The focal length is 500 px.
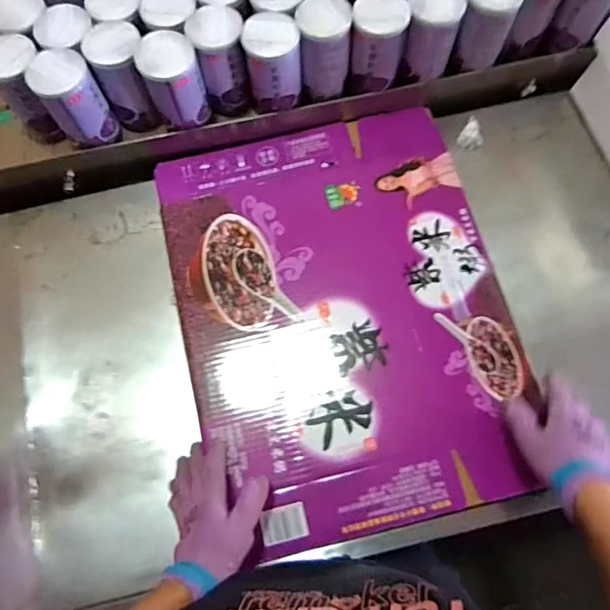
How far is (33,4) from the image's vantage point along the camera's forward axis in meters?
0.584

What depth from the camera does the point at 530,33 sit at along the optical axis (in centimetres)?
62.9

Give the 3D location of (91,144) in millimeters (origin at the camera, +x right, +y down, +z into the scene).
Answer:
(-263, -197, 616)

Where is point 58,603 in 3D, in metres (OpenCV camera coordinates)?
(-0.246, 0.298, 0.499)

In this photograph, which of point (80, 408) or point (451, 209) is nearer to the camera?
point (80, 408)

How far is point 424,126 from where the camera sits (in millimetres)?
662

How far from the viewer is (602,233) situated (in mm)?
640

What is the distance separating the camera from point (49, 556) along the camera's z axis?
0.513 m

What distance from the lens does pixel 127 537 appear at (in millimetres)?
540

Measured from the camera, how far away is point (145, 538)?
54.5 centimetres

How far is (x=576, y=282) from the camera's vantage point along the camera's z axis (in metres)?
0.637

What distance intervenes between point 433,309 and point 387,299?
0.054m

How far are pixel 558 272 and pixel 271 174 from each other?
0.393 metres

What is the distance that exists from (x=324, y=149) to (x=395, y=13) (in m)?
0.173

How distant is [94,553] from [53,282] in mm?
321

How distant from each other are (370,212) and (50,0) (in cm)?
44.9

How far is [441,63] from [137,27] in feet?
1.192

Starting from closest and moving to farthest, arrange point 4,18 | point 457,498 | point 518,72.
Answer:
1. point 457,498
2. point 4,18
3. point 518,72

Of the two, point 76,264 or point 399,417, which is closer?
point 399,417

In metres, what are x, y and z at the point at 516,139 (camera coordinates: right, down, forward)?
(0.291, -0.228, 0.688)

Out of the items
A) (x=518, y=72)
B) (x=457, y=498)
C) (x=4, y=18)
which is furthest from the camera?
(x=518, y=72)

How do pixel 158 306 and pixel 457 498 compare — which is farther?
pixel 158 306

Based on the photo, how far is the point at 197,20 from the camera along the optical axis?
1.831 feet
